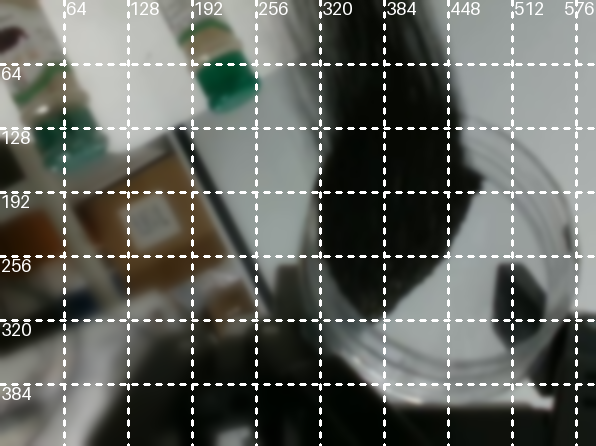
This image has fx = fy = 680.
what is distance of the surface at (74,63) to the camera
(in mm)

511mm

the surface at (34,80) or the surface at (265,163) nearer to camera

the surface at (34,80)

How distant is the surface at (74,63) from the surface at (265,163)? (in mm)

517mm

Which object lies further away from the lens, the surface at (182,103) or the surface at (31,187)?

the surface at (31,187)

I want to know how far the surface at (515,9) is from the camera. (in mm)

922mm

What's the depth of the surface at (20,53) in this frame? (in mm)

356mm

